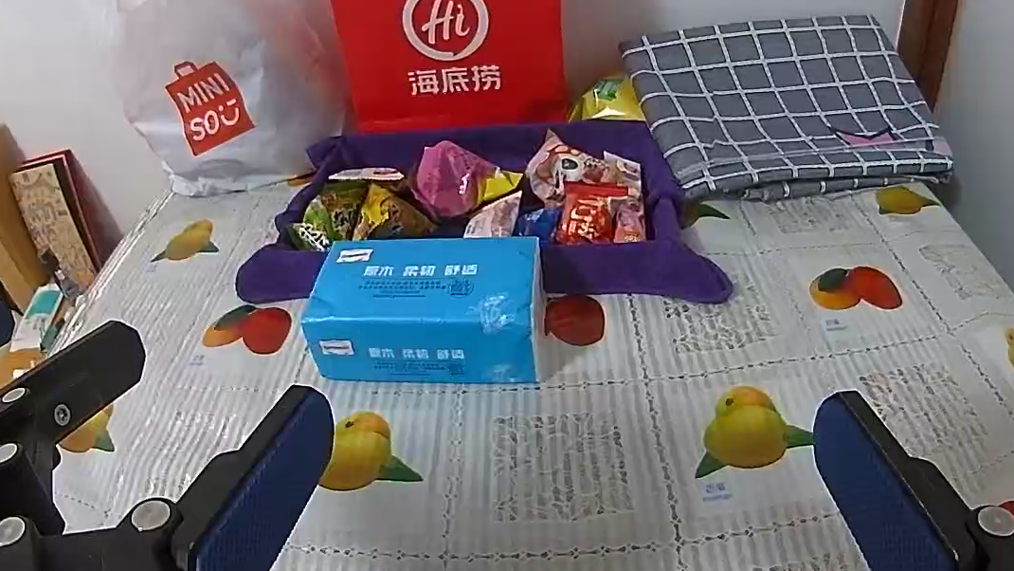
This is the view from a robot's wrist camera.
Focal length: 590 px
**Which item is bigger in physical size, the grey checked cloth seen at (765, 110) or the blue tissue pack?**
the grey checked cloth

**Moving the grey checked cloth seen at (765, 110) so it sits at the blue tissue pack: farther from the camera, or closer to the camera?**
closer

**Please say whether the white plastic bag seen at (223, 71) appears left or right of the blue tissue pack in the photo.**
left

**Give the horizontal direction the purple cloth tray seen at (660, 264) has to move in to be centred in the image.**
left

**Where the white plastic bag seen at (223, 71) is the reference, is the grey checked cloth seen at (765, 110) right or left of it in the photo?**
right

